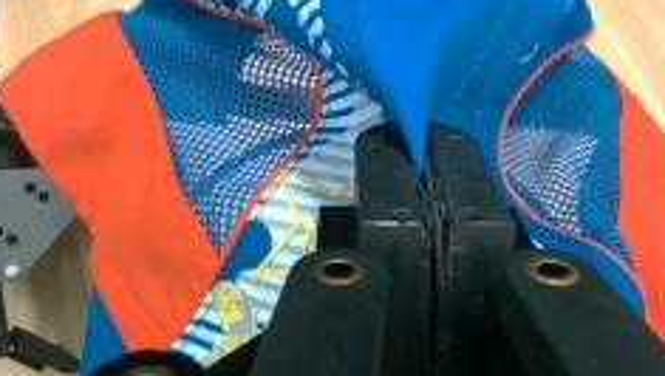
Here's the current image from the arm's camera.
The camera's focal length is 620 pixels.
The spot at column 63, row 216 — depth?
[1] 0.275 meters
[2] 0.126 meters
[1] 0.275 meters
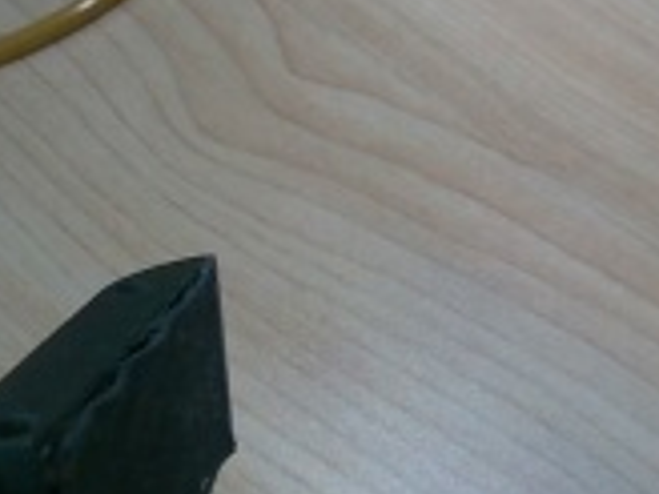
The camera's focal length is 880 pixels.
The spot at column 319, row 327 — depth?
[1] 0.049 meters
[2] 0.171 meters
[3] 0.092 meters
[2] 0.171 meters
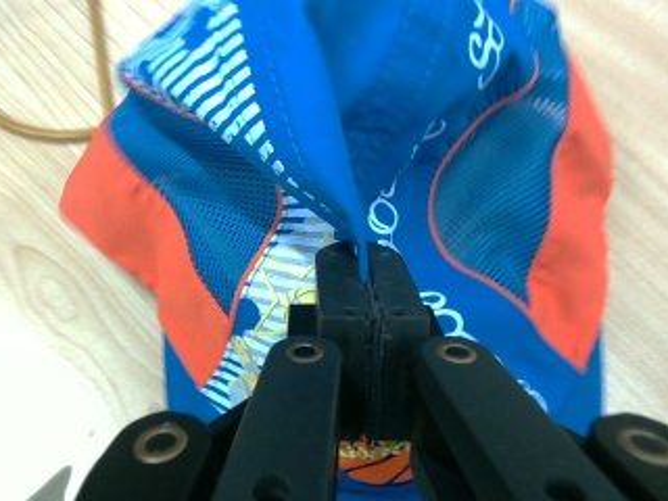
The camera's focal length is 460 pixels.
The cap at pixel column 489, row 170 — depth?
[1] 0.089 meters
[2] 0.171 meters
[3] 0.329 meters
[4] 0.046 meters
[2] 0.171 meters
